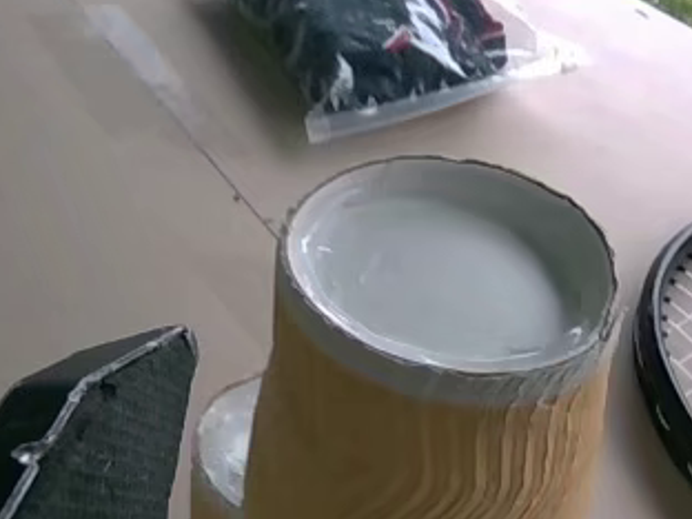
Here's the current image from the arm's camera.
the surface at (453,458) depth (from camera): 11 cm
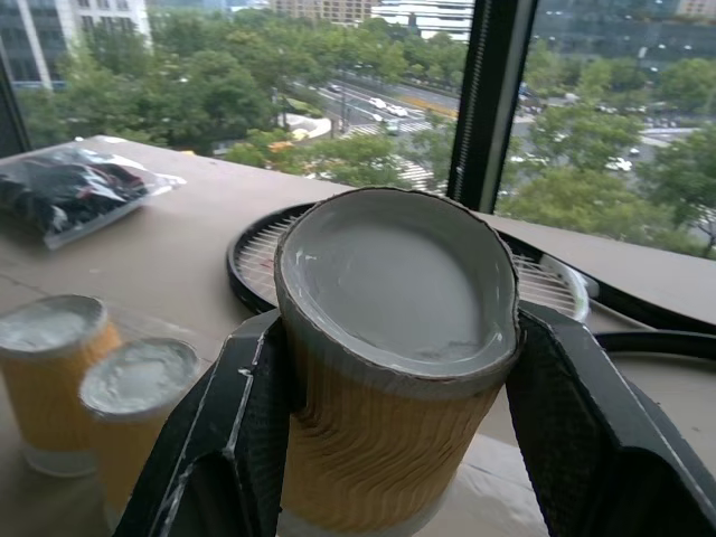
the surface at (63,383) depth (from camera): 21 cm
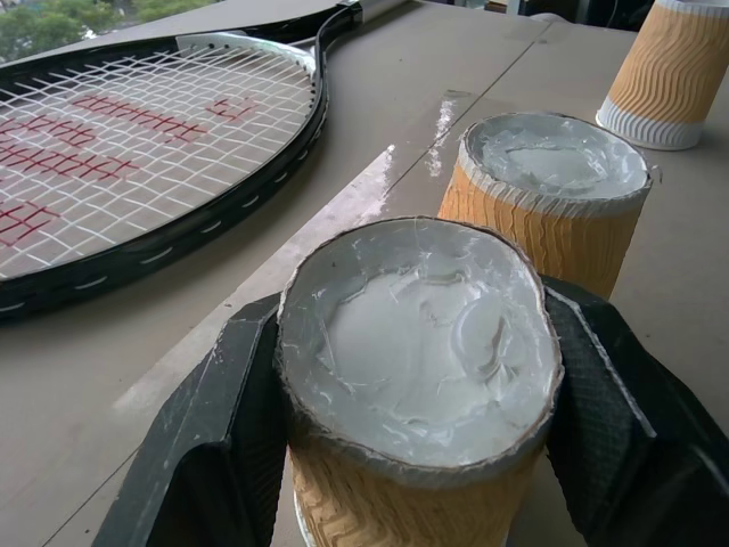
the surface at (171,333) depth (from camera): 18 cm
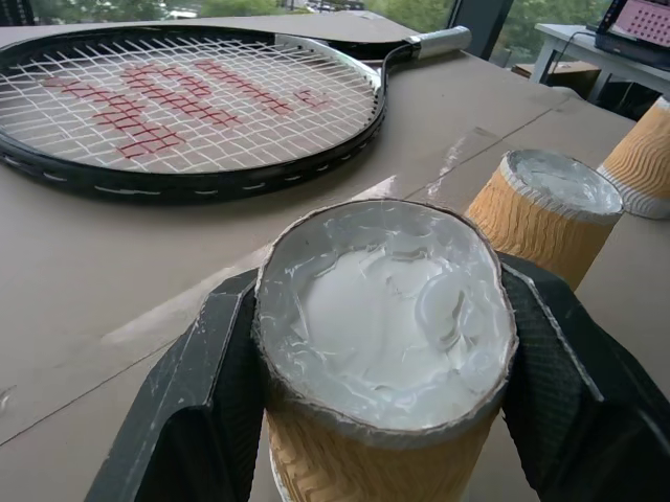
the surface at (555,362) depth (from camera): 6 cm
